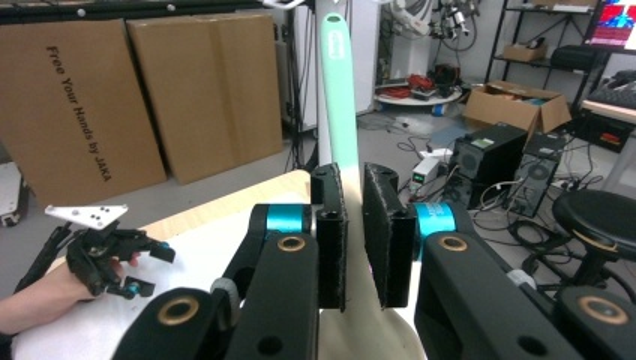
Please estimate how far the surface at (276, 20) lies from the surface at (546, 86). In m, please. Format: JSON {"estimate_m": 2.402}
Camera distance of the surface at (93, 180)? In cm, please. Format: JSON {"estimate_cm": 189.9}
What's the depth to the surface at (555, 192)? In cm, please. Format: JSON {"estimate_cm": 187.7}
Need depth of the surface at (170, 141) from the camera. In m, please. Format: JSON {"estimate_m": 1.942}
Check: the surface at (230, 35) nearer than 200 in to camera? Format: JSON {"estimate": true}
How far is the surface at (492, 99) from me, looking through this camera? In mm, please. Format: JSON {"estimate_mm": 2553}
